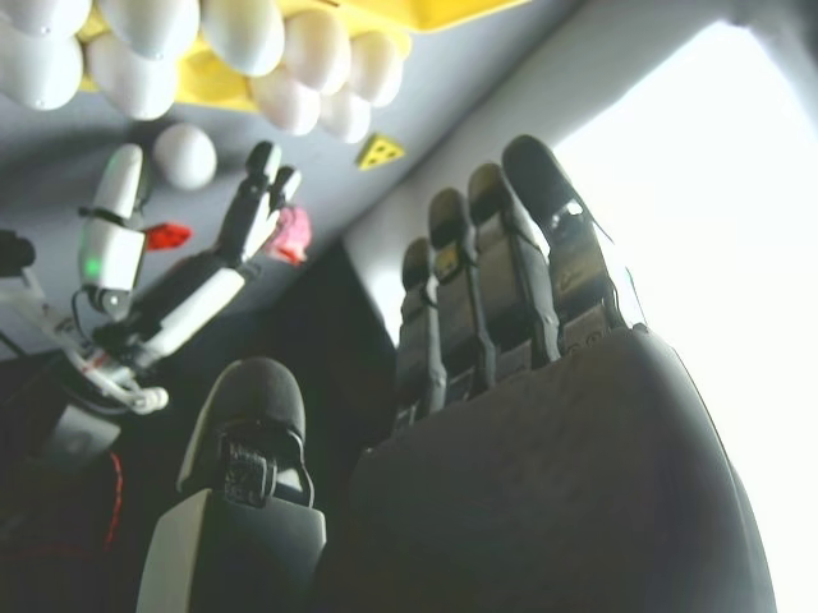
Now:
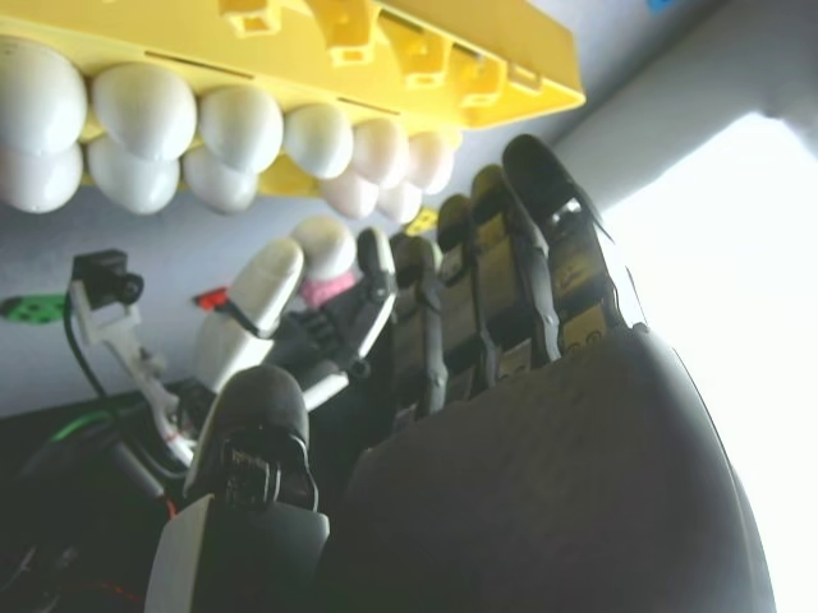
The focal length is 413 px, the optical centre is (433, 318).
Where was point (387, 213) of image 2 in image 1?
[332, 131]
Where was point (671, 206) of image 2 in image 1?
[635, 129]
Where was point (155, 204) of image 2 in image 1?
[54, 100]
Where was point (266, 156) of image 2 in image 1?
[181, 40]
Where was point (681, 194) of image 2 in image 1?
[645, 116]
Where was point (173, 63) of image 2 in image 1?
out of view
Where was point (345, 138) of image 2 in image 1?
[275, 28]
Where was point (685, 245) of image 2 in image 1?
[648, 171]
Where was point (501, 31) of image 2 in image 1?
out of view
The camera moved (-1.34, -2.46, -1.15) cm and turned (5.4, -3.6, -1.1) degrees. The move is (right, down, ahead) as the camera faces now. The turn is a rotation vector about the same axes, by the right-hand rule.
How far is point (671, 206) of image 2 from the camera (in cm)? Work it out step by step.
Same point in image 1: (635, 129)
Lens distortion: small
Without the rotation = (635, 129) rotated by (-5.4, 3.6, 1.1) degrees = (663, 173)
Shift in y = 173 - 206 = -33 px
Pixels from centre = 173 - 318 = -145 px
Depth = (focal length * move down - pixels from centre * move ahead) / shift = (413 * (-2.46) - (-145) * (-1.15)) / (-33) = (-1015.98 - 166.75) / (-33) = -1182.73 / (-33) = 35.8 cm
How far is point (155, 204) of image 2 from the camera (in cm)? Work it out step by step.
Same point in image 1: (54, 100)
Lens distortion: too large to triangulate
Depth by eye ≈ 20.6 cm
